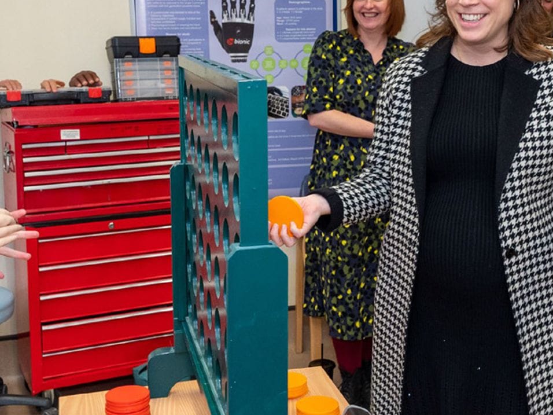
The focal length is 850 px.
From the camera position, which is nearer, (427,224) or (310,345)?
(427,224)

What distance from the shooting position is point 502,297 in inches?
68.3

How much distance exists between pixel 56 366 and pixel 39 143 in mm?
898

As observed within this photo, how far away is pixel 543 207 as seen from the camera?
171 centimetres

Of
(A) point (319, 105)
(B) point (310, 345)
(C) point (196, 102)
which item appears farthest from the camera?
(B) point (310, 345)

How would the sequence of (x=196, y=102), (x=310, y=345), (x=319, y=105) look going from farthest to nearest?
(x=310, y=345), (x=319, y=105), (x=196, y=102)

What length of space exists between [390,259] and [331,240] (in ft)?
4.23

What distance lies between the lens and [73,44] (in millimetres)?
3928

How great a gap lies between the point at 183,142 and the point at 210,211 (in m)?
0.33

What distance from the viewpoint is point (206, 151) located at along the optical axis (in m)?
1.35

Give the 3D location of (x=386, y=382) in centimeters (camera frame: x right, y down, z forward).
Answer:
(24, 38, 187)

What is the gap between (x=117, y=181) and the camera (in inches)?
133

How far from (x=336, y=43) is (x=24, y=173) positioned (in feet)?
4.17

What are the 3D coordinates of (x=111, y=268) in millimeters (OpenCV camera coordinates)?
(-666, 248, 3402)

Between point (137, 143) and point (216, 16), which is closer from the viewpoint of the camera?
point (137, 143)

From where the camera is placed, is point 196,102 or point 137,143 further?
point 137,143

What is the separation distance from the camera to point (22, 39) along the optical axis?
12.6ft

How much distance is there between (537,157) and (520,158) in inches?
1.2

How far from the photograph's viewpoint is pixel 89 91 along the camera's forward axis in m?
3.30

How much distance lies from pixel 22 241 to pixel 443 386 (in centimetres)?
199

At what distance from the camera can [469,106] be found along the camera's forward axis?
174cm

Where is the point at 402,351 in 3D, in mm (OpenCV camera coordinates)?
(265, 304, 1825)

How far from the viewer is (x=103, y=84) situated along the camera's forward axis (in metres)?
3.92
